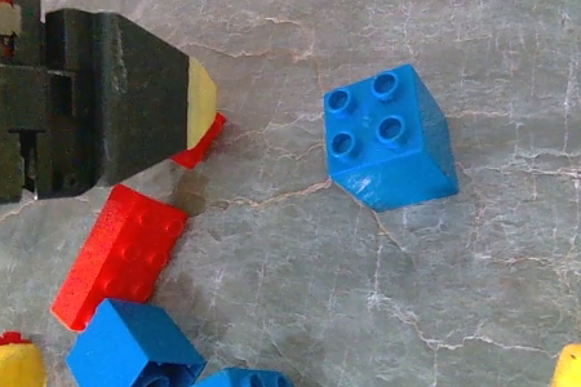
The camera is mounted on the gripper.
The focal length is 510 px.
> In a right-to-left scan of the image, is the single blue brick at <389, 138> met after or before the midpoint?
before
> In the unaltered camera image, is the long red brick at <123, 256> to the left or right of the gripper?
left
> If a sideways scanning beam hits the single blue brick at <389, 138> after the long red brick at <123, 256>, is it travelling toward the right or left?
right
